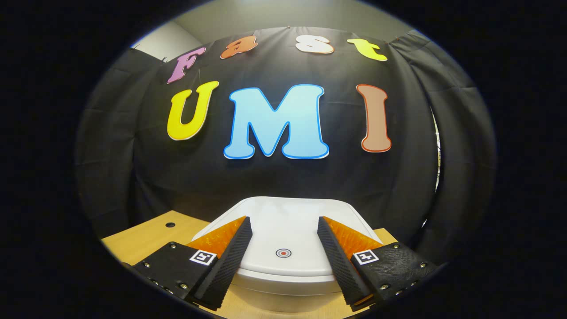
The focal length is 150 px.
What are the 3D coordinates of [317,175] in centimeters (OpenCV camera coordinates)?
(11.1, 4.5, 47.3)

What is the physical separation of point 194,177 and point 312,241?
1.906 ft

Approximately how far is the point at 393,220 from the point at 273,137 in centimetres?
70.3

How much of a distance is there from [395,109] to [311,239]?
2.137 feet

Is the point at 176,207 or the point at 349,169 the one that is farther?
the point at 176,207

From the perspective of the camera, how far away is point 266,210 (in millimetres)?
225

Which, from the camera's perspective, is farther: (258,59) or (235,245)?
(258,59)

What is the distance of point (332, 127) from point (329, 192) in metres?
0.260

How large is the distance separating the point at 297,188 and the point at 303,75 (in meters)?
0.492

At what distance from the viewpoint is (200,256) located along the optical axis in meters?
0.060

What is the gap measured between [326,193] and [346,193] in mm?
85

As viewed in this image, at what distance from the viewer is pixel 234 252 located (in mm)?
87

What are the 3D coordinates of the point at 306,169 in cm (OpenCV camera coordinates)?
(7.0, 2.2, 46.9)

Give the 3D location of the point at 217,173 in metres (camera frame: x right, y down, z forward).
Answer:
(-0.269, 0.039, 0.510)

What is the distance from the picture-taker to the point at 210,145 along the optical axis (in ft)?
1.652

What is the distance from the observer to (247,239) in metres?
0.126

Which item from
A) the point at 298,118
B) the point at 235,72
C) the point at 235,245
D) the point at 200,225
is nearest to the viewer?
the point at 235,245

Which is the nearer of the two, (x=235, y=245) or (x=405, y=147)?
(x=235, y=245)

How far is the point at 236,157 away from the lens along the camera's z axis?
1.530ft

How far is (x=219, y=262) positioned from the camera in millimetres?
63

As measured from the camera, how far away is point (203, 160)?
0.513 meters

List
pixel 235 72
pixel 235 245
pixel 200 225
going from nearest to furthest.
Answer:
pixel 235 245, pixel 235 72, pixel 200 225

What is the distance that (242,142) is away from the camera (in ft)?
1.521
